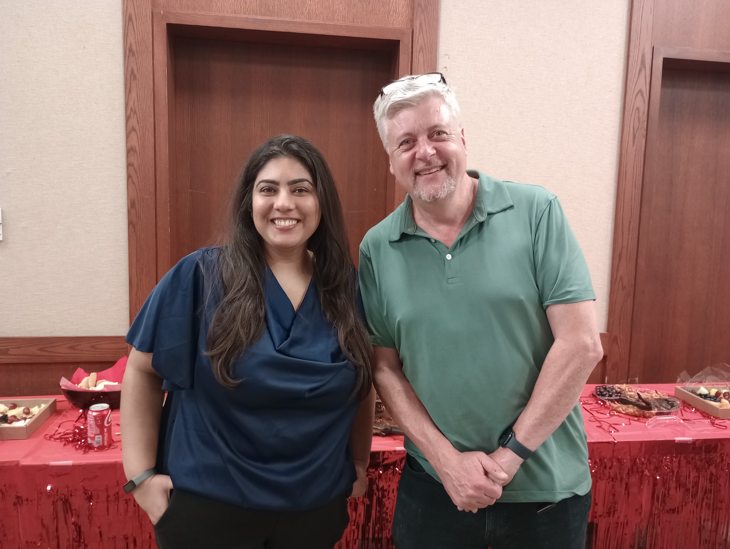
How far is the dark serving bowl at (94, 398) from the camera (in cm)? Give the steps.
Edge pixels: (64, 395), (120, 397)
Physical size ≈ 21.0 cm
Size in pixels = √((120 - 64)² + (397 - 395)²) = 56 px
Focal length ≈ 500 px
Distance = focal length × physical size / size in pixels = 500 × 21.0 / 56 = 187.5 cm
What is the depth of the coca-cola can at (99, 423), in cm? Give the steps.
Edge pixels: (98, 403), (99, 449)
Physical size ≈ 14.6 cm
Size in pixels = √((99 - 98)² + (449 - 403)²) = 46 px
Distance = focal length × physical size / size in pixels = 500 × 14.6 / 46 = 158.7 cm
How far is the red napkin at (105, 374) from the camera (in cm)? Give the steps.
Edge pixels: (60, 384), (125, 368)
Physical size ≈ 27.6 cm
Size in pixels = √((125 - 60)² + (384 - 368)²) = 67 px
Distance = focal length × physical size / size in pixels = 500 × 27.6 / 67 = 206.0 cm
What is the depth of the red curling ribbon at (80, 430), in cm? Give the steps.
Edge pixels: (80, 410), (112, 447)
Physical size ≈ 16.1 cm
Size in pixels = √((112 - 80)² + (447 - 410)²) = 49 px
Distance = focal length × physical size / size in pixels = 500 × 16.1 / 49 = 164.3 cm
